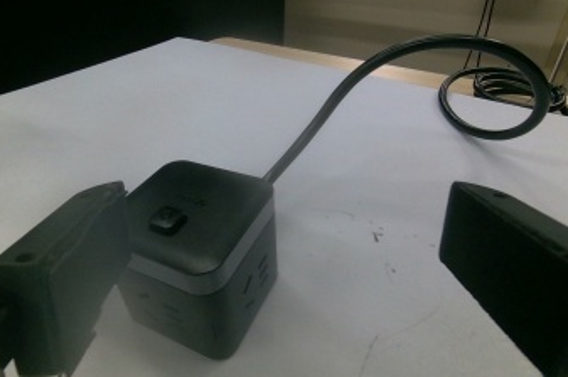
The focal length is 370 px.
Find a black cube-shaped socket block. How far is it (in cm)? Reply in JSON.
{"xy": [198, 280], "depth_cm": 12.5}
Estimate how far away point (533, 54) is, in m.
1.147
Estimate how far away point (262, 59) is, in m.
0.468
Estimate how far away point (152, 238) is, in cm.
13.8
